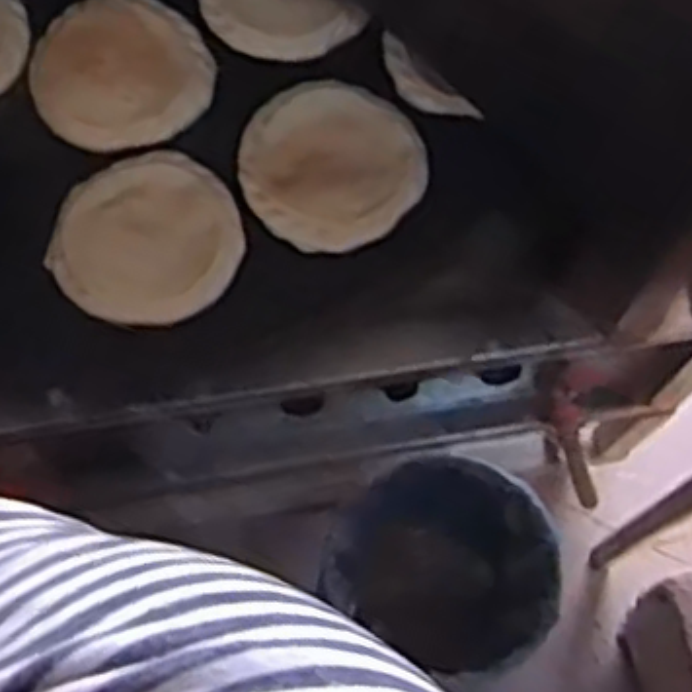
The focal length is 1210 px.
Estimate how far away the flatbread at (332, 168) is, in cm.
89.6
